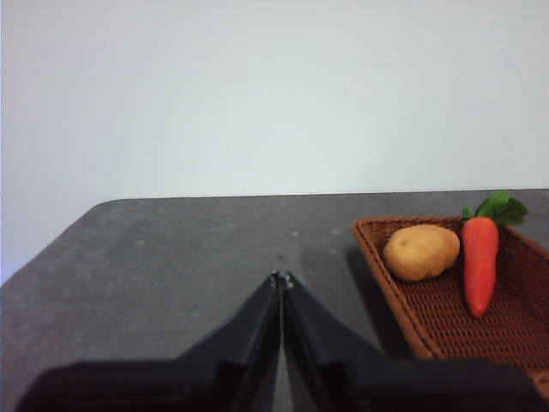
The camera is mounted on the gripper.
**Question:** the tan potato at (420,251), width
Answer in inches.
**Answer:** around 3.2 inches

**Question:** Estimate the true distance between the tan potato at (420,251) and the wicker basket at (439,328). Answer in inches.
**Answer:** around 3.4 inches

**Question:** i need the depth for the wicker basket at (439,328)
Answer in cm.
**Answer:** around 37.4 centimeters

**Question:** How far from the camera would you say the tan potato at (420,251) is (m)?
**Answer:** around 0.428 meters

